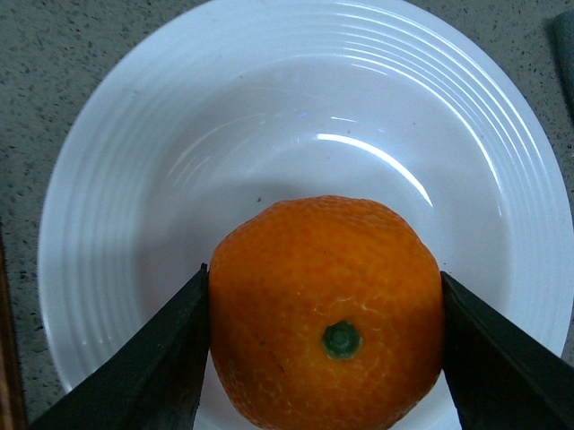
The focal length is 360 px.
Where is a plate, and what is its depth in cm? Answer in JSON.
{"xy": [135, 179], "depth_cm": 12.9}
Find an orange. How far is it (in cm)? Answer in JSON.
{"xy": [327, 313], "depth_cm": 7.8}
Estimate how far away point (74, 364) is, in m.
0.114
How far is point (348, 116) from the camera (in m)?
0.166
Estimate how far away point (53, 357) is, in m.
0.112
